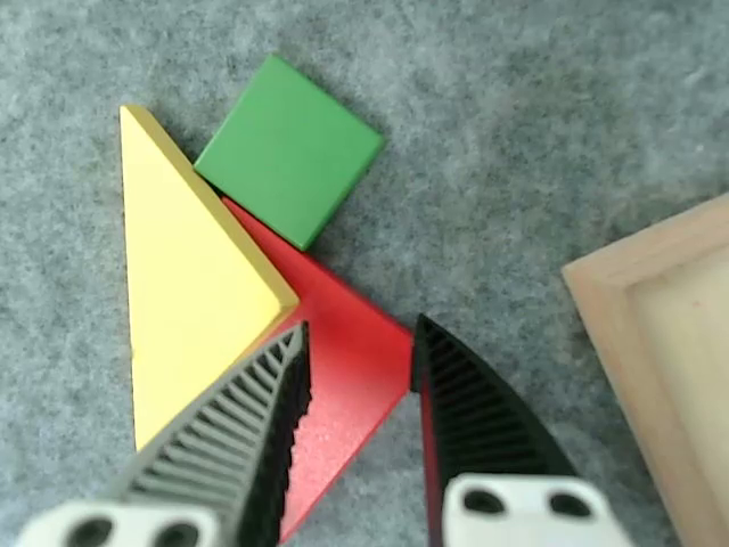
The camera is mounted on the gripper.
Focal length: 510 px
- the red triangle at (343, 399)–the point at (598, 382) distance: 2.6 in
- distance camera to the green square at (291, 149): 5.0 in
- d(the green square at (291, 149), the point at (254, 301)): 1.5 in
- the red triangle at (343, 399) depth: 5.2 in
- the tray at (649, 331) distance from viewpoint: 5.1 in
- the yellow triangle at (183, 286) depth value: 5.1 in
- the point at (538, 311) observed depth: 5.3 in
